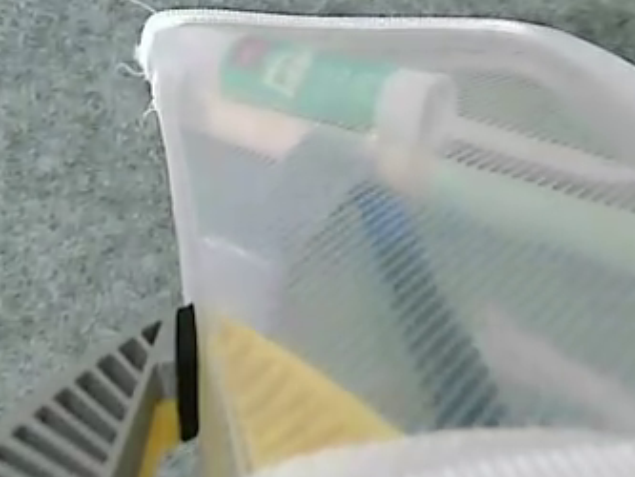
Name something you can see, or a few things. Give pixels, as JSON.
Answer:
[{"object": "pouch", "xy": [468, 304]}]

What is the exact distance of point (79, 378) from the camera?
8.8 centimetres

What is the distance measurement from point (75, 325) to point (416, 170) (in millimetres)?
118

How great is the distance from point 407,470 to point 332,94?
0.442 ft

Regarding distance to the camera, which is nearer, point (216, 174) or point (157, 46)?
point (216, 174)

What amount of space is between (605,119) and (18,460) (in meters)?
0.180

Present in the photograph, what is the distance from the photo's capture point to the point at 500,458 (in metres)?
0.079

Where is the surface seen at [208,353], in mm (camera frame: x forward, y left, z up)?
(98, 12, -13)

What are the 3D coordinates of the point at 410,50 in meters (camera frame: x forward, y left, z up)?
(0.219, -0.023, 0.047)

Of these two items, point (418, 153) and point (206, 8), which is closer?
point (418, 153)

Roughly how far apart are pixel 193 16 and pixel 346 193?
0.087 m

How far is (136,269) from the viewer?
0.847ft

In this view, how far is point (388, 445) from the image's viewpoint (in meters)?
0.079

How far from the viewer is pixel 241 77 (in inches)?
8.04

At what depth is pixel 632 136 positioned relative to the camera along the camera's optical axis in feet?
0.717

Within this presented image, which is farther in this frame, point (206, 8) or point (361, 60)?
point (206, 8)

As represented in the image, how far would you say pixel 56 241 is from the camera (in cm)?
25.2

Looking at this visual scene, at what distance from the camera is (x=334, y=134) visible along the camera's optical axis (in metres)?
0.198
